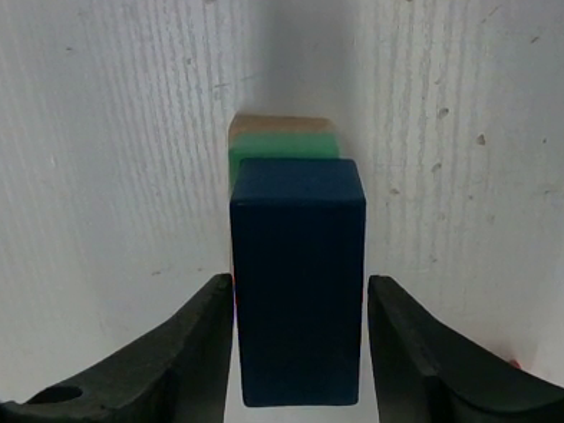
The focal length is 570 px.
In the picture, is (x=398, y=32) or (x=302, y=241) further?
(x=398, y=32)

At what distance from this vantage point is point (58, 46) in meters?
0.168

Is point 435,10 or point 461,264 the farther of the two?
point 461,264

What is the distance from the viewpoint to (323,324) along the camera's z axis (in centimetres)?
13.9

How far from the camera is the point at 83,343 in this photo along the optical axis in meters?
0.212

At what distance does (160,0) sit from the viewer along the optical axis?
16.2 centimetres

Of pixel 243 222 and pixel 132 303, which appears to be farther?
pixel 132 303

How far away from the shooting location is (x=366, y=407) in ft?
0.726

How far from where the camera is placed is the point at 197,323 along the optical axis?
10.6 cm

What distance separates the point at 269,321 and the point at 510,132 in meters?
0.098

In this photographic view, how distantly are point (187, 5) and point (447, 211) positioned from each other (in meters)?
0.104

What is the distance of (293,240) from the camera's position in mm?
130

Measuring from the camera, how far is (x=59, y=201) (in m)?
0.189

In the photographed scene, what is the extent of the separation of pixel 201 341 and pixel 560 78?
134 mm

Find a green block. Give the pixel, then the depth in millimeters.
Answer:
(284,146), 154 millimeters

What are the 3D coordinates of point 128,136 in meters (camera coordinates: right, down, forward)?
(-0.048, -0.023, 0.179)

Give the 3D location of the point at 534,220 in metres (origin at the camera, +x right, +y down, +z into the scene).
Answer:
(0.085, 0.003, 0.186)

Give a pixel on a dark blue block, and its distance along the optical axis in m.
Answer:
[299, 280], 0.134 m

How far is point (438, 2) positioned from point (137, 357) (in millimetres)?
127
